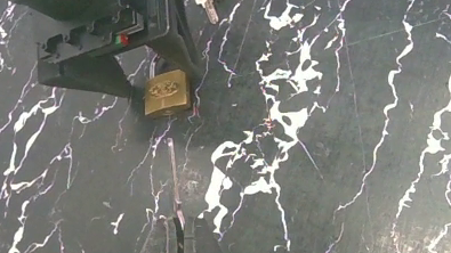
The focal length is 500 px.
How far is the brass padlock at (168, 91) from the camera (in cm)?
40.7
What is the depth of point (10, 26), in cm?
52.1
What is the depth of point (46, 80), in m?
0.349
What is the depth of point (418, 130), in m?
0.298
